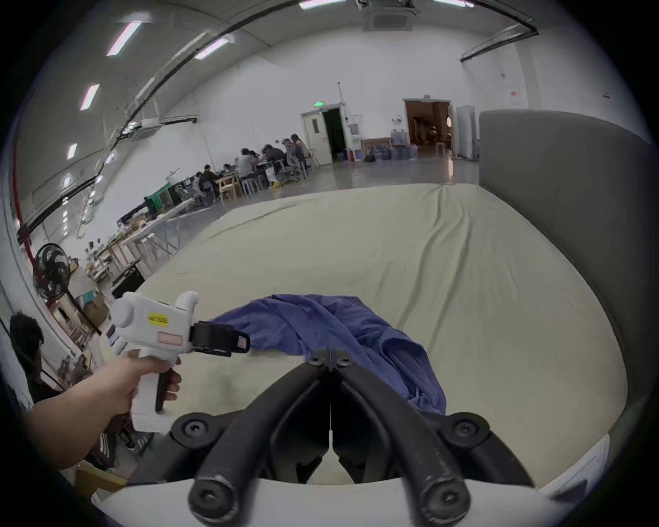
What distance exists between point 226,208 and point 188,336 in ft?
15.429

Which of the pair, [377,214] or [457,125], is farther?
[457,125]

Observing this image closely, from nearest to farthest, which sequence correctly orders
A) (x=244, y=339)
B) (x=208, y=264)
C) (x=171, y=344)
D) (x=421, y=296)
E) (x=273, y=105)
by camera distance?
(x=171, y=344) → (x=244, y=339) → (x=421, y=296) → (x=208, y=264) → (x=273, y=105)

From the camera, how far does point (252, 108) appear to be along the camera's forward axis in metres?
5.417

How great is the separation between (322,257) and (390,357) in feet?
1.290

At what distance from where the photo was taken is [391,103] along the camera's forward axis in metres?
4.726

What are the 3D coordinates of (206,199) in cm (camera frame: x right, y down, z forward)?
(-400.4, -209.9, 532.7)

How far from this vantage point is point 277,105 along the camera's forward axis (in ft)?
17.426

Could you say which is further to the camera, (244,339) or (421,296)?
(421,296)

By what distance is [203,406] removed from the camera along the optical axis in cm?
27.1

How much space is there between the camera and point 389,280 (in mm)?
475

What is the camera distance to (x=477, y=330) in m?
0.301

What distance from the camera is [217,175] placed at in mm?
4883

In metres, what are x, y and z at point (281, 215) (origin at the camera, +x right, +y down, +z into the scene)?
(-0.266, -0.267, 1.051)

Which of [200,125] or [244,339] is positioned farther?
[200,125]

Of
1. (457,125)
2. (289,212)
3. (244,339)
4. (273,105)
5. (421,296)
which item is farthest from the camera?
(273,105)

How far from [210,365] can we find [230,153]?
8814 mm

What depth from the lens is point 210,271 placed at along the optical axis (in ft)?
2.325

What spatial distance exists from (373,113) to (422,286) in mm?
6927

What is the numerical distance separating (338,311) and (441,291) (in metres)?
0.248

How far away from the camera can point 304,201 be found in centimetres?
119.6

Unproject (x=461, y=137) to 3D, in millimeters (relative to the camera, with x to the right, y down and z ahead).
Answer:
(4207, -4021, 4410)

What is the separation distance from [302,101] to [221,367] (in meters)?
7.566
